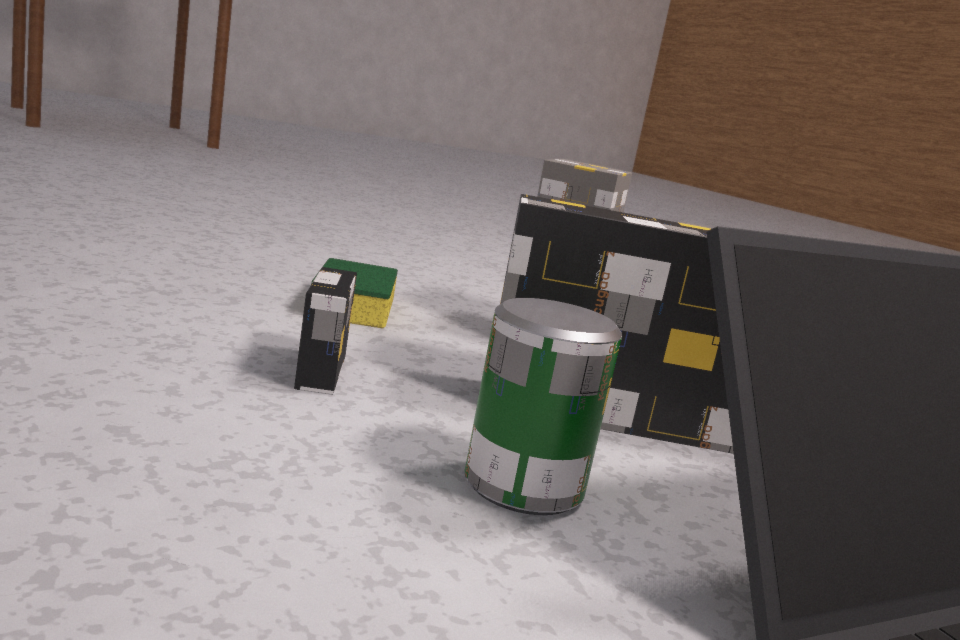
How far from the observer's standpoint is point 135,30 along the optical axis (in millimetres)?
2885

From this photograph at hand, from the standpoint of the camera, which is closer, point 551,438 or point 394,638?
point 394,638

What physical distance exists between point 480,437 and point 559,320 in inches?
3.21

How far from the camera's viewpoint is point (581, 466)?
1.507 feet

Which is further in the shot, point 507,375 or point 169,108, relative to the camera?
point 169,108

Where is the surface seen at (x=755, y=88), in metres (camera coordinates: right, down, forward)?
(1.269, -1.067, 3.731)

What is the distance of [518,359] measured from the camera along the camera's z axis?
43.8 cm

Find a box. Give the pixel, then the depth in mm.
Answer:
(325, 330), 565 mm

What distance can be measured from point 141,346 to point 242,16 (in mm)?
2799

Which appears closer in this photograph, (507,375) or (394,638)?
(394,638)

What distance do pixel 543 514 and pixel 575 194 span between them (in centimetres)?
34.5

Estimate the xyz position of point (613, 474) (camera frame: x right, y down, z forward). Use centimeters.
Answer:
(8.8, 10.2, 53.3)

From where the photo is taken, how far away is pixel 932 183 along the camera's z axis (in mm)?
3076

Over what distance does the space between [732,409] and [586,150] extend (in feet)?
12.848

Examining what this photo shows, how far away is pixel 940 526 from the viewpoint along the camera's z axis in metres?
0.426

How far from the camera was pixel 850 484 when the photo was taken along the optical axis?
0.401 meters

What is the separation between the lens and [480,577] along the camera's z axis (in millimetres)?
390

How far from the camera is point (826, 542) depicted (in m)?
0.385
